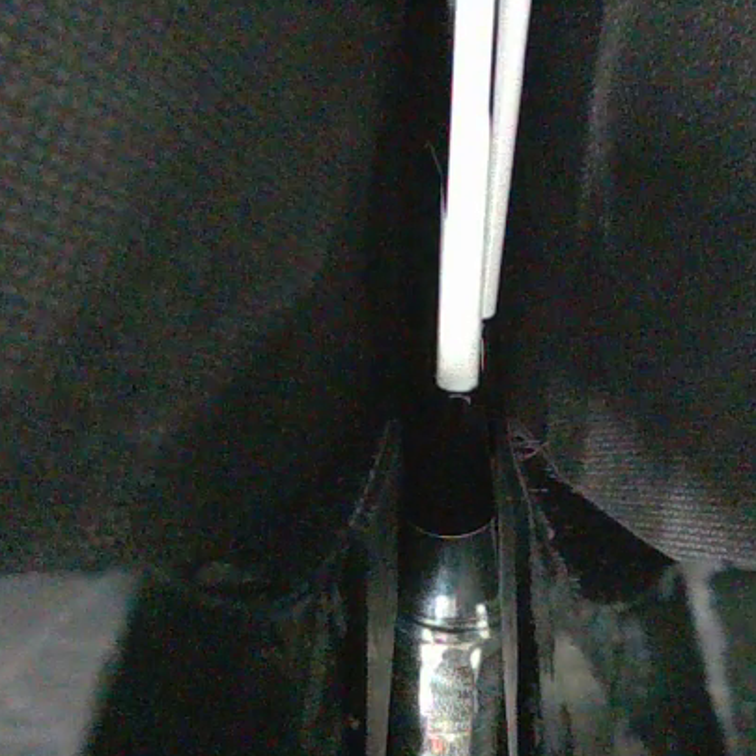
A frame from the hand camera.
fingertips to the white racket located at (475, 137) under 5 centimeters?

no

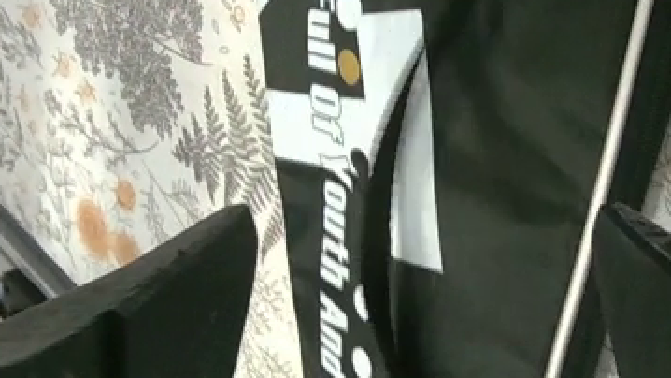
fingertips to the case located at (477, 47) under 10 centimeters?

yes

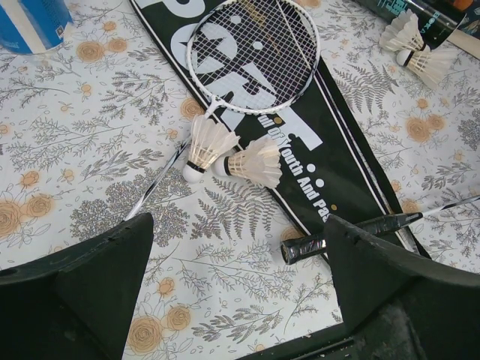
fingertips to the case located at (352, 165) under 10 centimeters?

no

